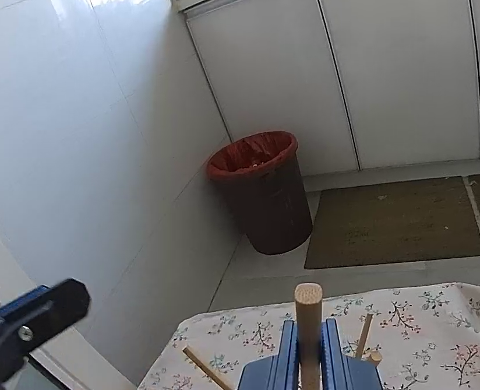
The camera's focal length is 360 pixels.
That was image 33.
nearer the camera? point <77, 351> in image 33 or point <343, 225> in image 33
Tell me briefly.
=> point <77, 351> in image 33
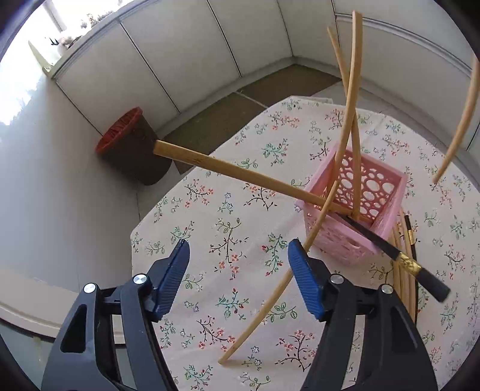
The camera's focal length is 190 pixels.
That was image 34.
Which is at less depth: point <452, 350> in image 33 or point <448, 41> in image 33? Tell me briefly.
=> Going with point <452, 350> in image 33.
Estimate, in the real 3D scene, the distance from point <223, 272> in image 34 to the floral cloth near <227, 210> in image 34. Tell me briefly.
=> Somewhere around 89 mm.
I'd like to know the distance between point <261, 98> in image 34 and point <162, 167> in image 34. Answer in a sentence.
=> I'd say 608 mm.
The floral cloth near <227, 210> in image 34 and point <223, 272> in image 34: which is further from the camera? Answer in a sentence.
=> That's the floral cloth near <227, 210> in image 34.
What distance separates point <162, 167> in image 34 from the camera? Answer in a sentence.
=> It's roughly 783 mm from the lens.
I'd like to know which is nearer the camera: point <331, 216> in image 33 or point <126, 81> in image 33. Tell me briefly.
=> Should be point <126, 81> in image 33.
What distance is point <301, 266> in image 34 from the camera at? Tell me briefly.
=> Estimated at 92 mm.
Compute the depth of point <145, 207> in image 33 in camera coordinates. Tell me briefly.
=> Roughly 826 mm from the viewpoint.
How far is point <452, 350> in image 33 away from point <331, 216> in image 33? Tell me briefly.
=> roughly 777 mm
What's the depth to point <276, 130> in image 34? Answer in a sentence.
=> The camera is 312 mm from point <276, 130> in image 34.
